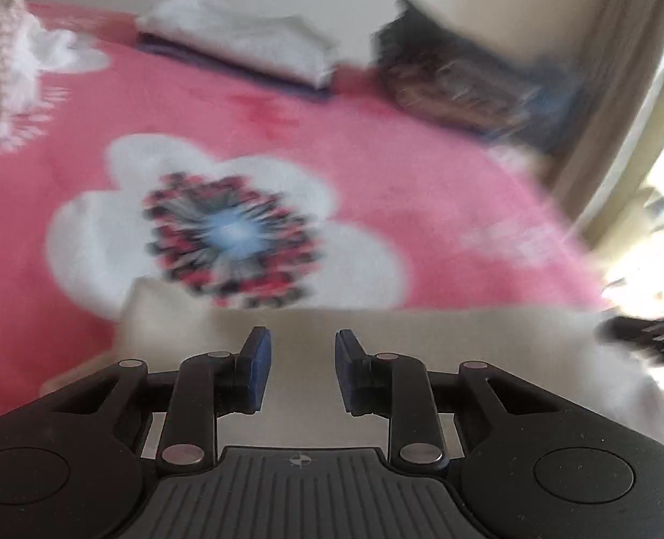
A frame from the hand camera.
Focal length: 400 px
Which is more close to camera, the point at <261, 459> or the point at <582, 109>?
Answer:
point at <261, 459>
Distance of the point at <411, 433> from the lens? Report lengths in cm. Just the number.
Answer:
7.0
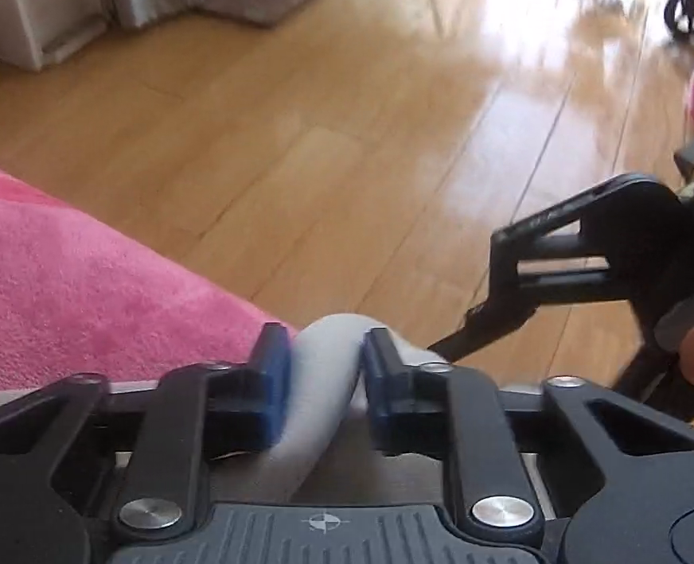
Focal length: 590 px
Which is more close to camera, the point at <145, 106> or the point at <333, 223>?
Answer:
point at <333, 223>
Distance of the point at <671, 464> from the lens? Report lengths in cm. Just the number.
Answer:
7.0
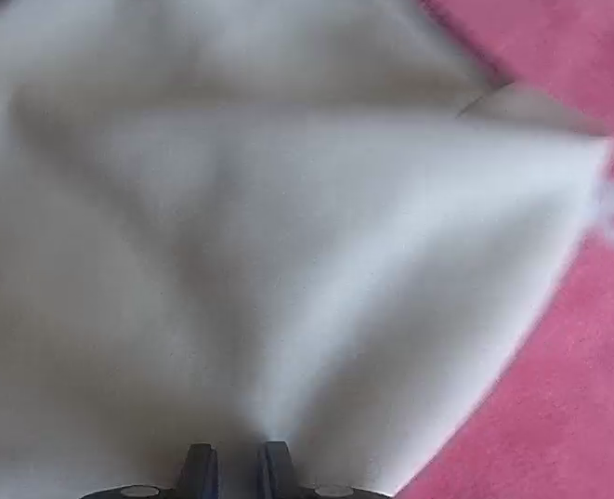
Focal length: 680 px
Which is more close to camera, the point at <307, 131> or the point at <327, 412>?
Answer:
point at <327, 412>
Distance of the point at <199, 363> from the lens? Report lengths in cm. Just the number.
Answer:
16.1
